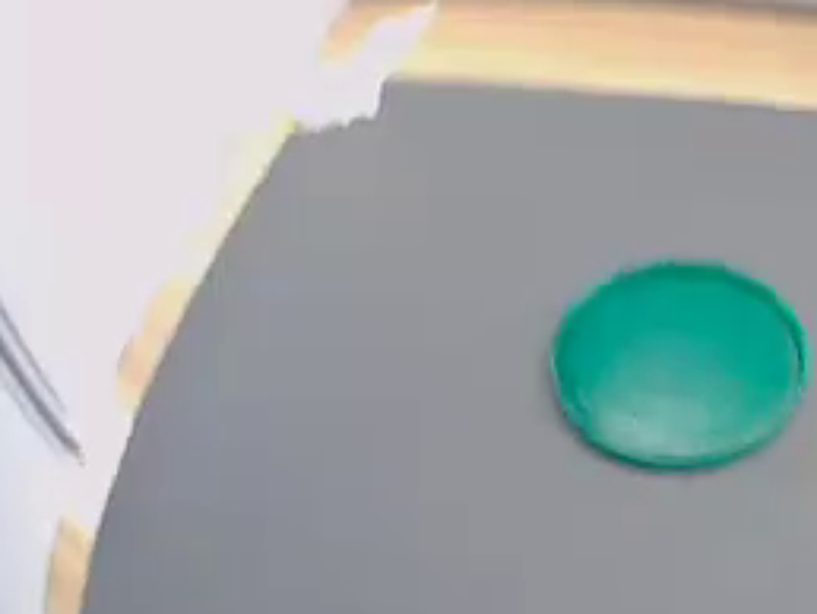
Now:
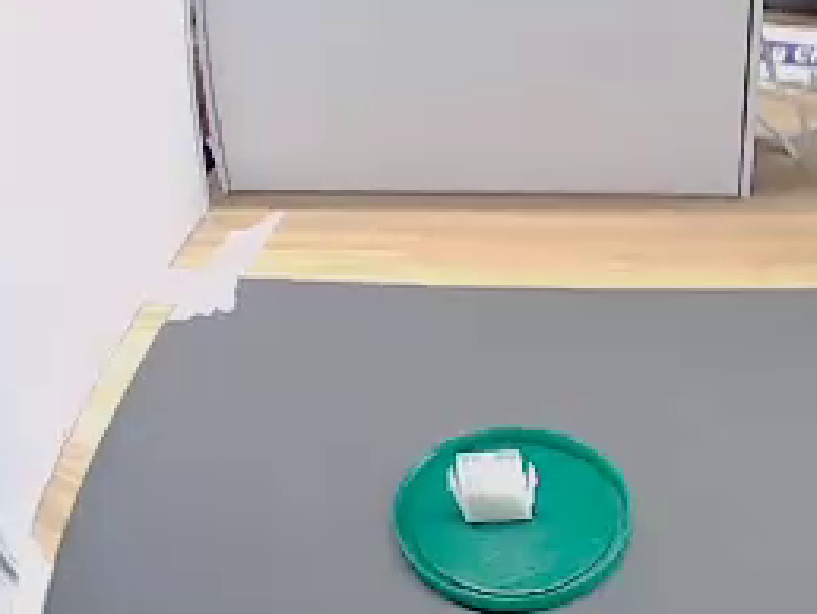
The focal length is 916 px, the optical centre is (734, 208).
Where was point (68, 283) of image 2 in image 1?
[181, 108]
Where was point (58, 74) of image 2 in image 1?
out of view
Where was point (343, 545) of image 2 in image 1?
[489, 392]
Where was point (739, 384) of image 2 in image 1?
out of view
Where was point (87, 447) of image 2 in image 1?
[189, 286]
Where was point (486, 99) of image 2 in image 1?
out of view
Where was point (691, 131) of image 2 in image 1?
out of view
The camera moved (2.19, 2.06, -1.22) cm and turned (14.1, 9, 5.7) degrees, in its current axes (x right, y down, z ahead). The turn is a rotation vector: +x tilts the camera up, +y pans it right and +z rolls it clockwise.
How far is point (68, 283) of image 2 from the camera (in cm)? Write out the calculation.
In image 1: (181, 108)
Lens distortion: too large to triangulate
Estimated depth ≈ 29.3 cm
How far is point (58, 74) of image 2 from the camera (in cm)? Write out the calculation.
In image 1: out of view, so can't triangulate
Estimated depth ≈ 27.6 cm
